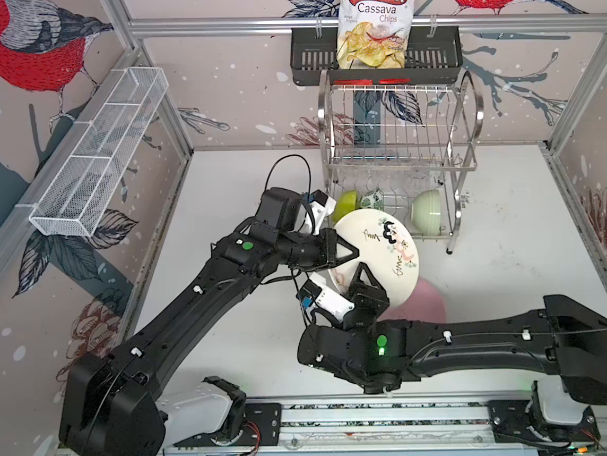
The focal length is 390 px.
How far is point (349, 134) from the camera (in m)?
1.256
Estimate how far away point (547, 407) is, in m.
0.609
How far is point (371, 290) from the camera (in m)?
0.660
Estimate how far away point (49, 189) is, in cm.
67.1
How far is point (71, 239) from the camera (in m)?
0.784
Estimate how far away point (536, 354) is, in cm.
43.3
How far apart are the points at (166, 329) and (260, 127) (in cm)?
85.0
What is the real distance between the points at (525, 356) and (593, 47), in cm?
90.9
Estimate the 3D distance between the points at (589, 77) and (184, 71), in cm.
112.2
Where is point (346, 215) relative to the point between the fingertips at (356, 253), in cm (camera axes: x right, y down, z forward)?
-2.0, -7.5, -0.1
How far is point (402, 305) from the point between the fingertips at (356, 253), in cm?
12.9
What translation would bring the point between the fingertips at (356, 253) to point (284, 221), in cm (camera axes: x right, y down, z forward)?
-12.0, -7.7, -13.0
